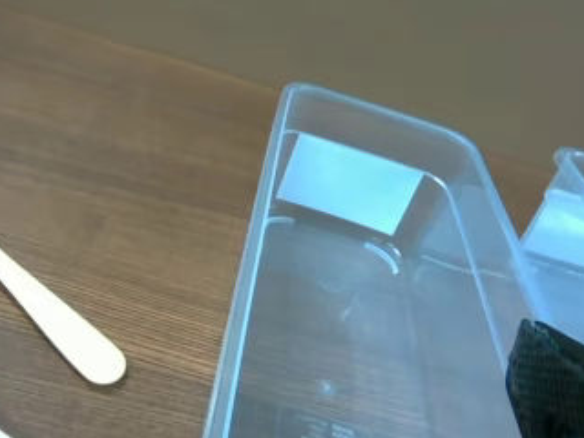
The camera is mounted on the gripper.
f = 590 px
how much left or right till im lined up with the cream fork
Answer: Left by 10.9 cm
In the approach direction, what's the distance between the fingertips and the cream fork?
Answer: 17.2 cm
